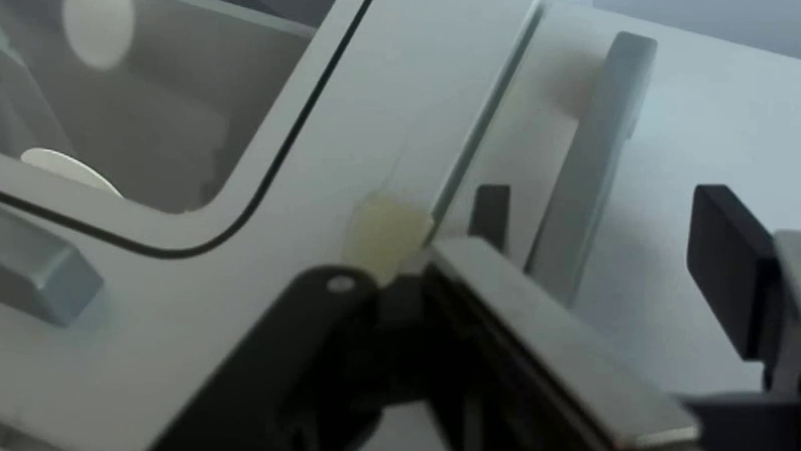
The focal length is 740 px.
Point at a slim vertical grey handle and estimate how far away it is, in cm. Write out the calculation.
Pixel: (596, 162)
Edge pixels: (565, 157), (615, 174)
Span in the image = √((615 - 565)² + (174 - 157)²) = 53 px
Actual span ≈ 1.4 cm
Distance from the camera = focal length · actual span / span in the image = 740 · 1.4 / 53 = 19.5 cm
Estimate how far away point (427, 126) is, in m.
0.209
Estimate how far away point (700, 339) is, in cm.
17.9
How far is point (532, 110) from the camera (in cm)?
22.3
